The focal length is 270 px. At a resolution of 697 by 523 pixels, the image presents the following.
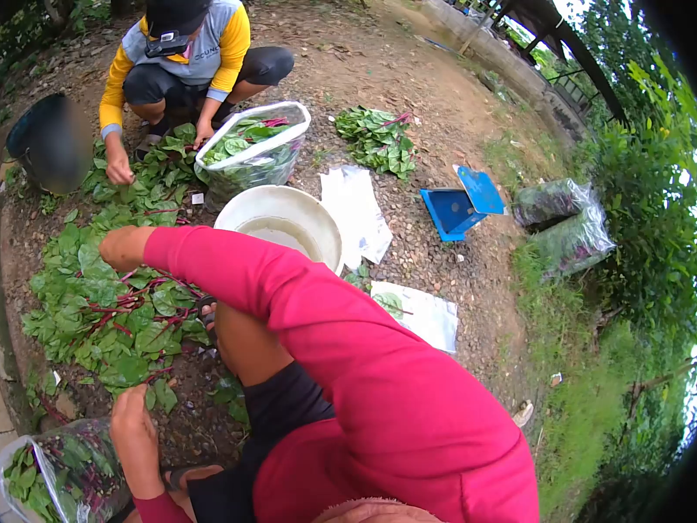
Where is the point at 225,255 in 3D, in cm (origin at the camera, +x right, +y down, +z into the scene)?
(-13.9, -0.8, 28.0)

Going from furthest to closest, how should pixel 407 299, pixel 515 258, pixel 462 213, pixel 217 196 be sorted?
pixel 515 258
pixel 462 213
pixel 407 299
pixel 217 196

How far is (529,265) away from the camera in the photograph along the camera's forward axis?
1390 mm

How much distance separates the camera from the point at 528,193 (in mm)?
1525

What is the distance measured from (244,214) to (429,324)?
78.1 centimetres

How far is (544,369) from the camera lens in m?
1.31

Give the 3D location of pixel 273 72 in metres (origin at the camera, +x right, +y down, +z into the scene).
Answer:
(-0.248, -0.670, 0.748)

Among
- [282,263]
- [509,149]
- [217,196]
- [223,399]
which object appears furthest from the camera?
[509,149]

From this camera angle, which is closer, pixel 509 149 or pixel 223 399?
pixel 223 399

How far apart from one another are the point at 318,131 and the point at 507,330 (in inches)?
55.41

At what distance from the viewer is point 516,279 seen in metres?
1.36

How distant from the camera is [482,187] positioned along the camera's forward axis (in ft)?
3.53

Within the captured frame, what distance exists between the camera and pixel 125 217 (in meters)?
0.65

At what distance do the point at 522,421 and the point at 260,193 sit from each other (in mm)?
1652

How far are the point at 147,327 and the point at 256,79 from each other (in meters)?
0.90

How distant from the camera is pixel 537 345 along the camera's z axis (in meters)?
1.36

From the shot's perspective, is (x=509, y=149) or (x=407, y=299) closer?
(x=407, y=299)

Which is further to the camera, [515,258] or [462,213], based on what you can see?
[515,258]

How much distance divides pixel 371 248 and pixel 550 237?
55.14 inches

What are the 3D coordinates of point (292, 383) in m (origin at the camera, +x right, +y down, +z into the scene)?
(-0.081, 0.185, 0.371)

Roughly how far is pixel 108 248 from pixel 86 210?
711 mm

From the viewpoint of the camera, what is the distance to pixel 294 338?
0.805 ft

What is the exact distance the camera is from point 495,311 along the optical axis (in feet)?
4.09
